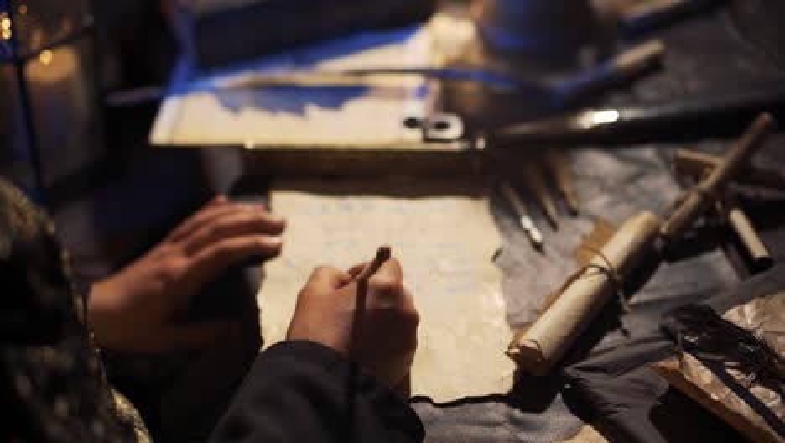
Q1. width of the candle seen at column 62, row 111 (millimetres)? Just the number.
A1. 61

Q2. how far between the candle seen at column 62, row 111 and the rolled scroll seen at column 584, row 296
Use millimetres. Just the number.
A2. 619

Q3. The candle seen at column 62, row 111, length end to end (millimetres)? Just the number.
A3. 126

